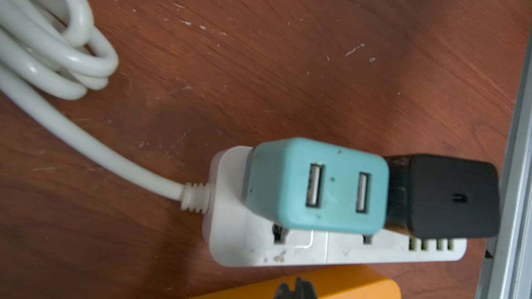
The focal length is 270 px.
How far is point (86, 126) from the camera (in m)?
0.12
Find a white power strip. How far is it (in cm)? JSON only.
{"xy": [237, 233], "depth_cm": 11.1}
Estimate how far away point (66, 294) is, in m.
0.12
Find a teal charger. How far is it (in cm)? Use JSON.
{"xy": [314, 186], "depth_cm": 8.2}
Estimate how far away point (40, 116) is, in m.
0.10
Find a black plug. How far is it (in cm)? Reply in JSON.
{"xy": [442, 202], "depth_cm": 9.2}
